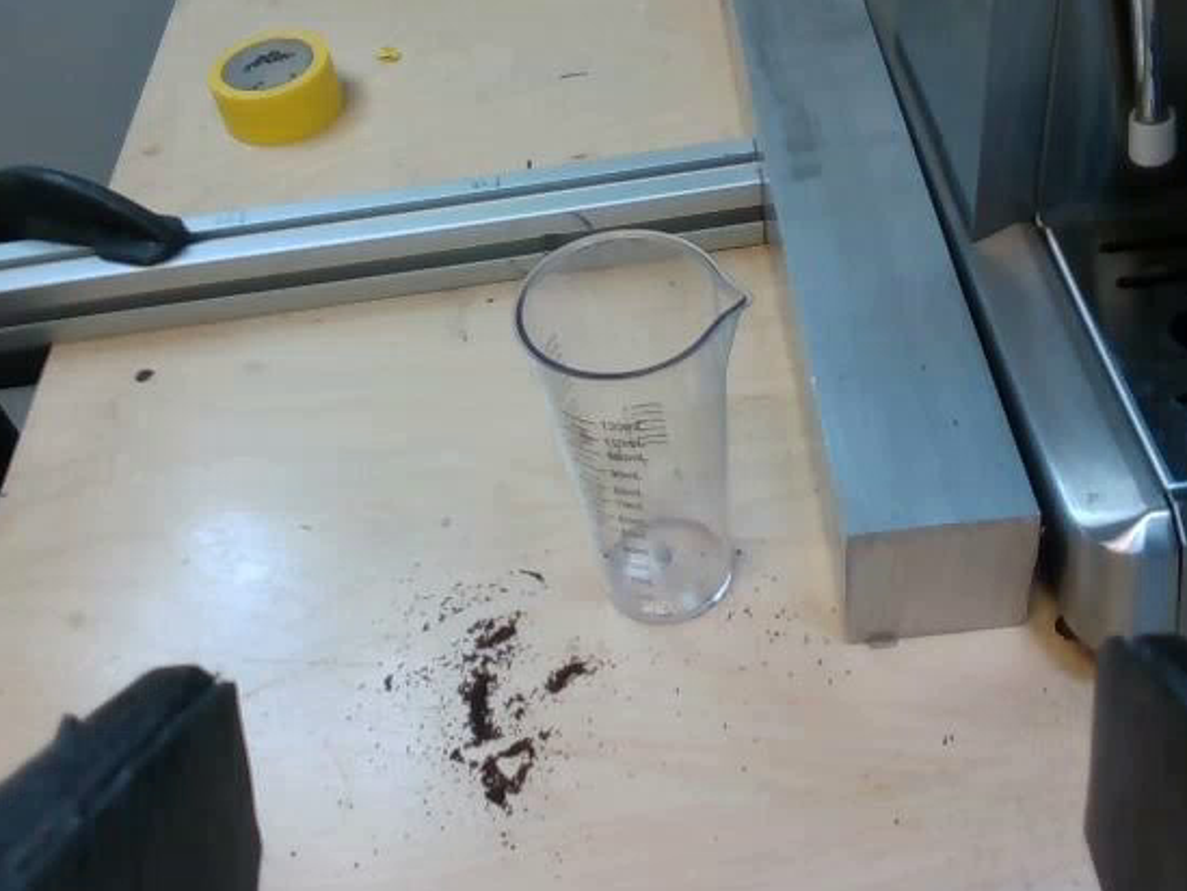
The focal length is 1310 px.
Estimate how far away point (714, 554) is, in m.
0.376
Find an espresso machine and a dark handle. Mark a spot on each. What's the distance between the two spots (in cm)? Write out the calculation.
Espresso machine: pixel (1097, 65), depth ≈ 37.2 cm
Dark handle: pixel (24, 202), depth ≈ 49.7 cm
Gap in the image plane ≈ 35.9 cm
Depth gap = 49.7 − 37.2 = 12.5 cm
Distance = √(gap in the image plane² + depth gap²) = √(35.9² + 12.5²) = 38.0 cm
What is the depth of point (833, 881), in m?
0.332
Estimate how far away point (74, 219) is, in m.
0.494
